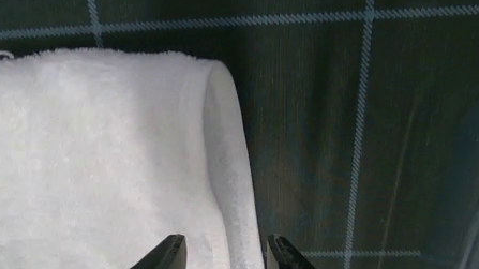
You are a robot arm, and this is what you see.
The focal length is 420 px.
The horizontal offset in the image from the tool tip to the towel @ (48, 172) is 8 cm left.
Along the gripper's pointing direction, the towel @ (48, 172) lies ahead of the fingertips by 4 cm.
